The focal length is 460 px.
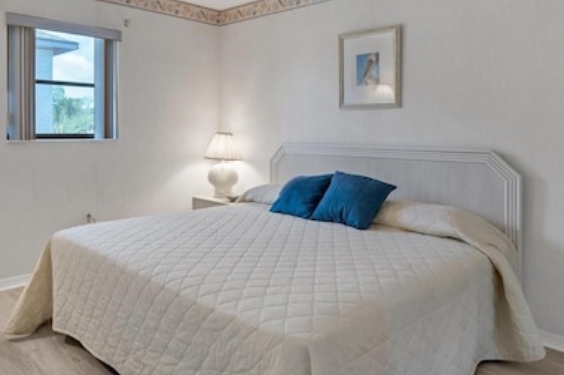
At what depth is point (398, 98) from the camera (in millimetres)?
3473

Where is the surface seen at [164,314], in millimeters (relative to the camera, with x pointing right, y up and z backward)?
(-497, -526, -1951)

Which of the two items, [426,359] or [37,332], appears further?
[37,332]

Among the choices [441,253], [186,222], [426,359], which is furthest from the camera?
[186,222]

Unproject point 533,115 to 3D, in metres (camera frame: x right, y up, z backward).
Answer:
(1.49, 0.44, -2.94)

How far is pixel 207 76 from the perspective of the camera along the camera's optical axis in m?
4.60

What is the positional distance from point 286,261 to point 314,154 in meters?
1.81

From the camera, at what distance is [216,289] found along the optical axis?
190 centimetres

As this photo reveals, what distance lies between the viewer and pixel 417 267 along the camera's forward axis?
2272mm

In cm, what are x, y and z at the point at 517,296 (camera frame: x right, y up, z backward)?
(121, -56, -265)

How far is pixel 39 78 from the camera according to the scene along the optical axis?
3471 millimetres

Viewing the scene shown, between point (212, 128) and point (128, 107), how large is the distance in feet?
3.26

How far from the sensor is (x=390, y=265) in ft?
7.41

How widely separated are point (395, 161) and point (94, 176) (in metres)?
2.44

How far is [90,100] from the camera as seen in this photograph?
383 cm

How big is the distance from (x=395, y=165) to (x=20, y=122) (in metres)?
2.82

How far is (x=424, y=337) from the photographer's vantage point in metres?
2.06

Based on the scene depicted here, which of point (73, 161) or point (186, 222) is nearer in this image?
point (186, 222)

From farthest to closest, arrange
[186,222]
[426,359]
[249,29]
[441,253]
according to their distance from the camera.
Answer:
[249,29] → [186,222] → [441,253] → [426,359]

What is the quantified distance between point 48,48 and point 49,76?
0.76 ft

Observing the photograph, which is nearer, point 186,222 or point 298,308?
point 298,308

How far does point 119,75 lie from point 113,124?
1.43 ft

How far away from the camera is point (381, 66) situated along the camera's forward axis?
3531 mm
